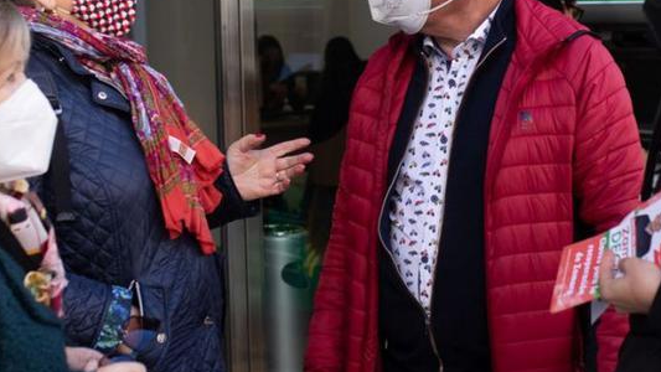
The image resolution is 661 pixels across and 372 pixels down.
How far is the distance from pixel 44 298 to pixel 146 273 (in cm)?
62

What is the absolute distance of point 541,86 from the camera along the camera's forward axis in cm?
264

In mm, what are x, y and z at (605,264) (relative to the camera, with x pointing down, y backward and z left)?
(117, -2091, -409)

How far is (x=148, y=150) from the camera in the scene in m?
2.69

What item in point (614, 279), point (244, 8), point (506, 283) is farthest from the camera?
point (244, 8)

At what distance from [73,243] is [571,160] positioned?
923 millimetres

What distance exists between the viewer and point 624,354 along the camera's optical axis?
213 cm

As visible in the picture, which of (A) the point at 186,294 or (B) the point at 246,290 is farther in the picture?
(B) the point at 246,290

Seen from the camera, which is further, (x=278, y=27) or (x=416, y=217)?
(x=278, y=27)

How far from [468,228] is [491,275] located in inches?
4.5

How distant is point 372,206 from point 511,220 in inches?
12.4

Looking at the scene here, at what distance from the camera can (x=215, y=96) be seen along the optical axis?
556cm

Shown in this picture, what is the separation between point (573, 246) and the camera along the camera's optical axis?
7.21 feet

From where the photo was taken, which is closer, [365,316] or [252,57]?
[365,316]

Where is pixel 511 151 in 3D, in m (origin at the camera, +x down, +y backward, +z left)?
(-0.06, -2.61, -0.34)

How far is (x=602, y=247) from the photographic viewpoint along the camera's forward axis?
2155 mm

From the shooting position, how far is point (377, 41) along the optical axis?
6.08m

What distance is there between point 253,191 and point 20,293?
4.09 ft

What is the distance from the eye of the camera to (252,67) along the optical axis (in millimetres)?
5580

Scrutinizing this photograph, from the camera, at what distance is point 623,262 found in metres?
2.05

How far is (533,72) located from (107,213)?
83cm

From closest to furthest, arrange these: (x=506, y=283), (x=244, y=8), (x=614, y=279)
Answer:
(x=614, y=279) < (x=506, y=283) < (x=244, y=8)

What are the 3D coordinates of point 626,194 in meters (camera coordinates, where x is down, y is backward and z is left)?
(0.02, -2.61, -0.55)
